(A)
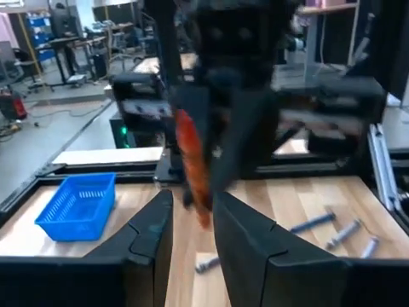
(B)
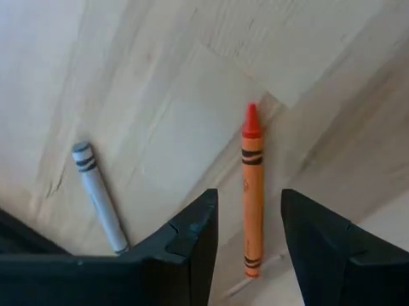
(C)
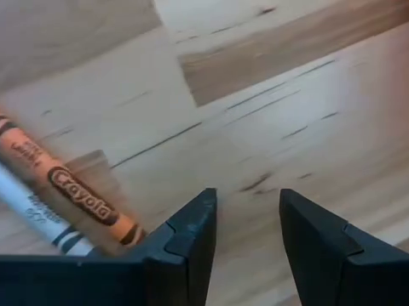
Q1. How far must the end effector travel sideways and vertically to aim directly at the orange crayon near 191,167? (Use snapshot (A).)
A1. The alignment correction needed for the orange crayon near 191,167 in the end effector's frame is 0.0 cm left and 0.4 cm up.

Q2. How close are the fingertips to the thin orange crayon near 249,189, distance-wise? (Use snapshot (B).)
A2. The thin orange crayon near 249,189 sits 0.9 cm from the gripper's fingertips.

